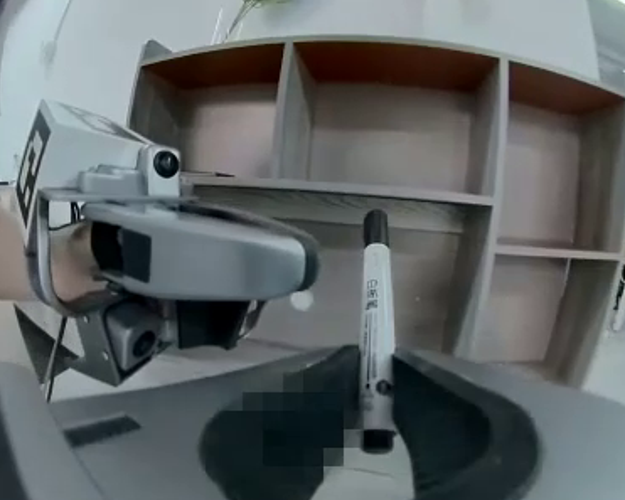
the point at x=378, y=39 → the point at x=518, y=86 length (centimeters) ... 24
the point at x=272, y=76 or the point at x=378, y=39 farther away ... point at x=272, y=76
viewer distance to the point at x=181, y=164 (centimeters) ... 54
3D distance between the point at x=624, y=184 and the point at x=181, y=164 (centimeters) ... 85
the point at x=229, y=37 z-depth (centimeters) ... 45
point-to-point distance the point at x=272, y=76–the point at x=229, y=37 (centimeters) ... 17
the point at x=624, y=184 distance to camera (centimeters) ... 20
